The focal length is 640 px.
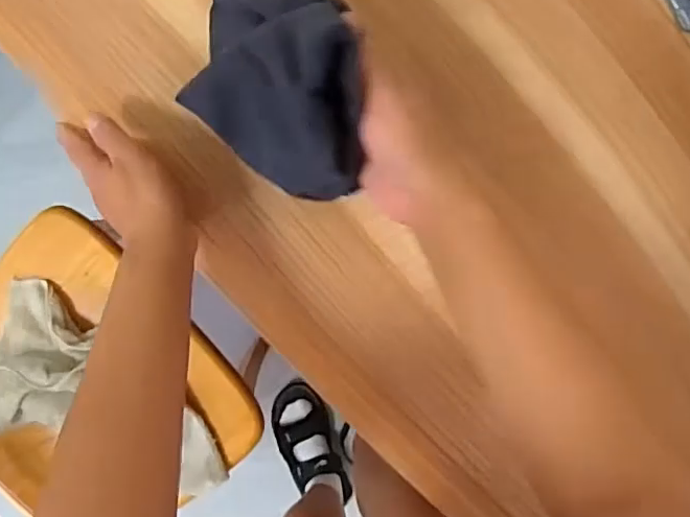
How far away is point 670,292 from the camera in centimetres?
52.1

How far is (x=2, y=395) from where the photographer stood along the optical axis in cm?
77.2

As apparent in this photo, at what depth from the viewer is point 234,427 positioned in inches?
33.04

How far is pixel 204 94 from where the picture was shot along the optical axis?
0.402 meters

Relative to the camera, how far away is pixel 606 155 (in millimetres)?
510

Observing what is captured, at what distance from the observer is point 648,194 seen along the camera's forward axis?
0.518 m

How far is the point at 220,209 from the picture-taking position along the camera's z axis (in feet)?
1.658
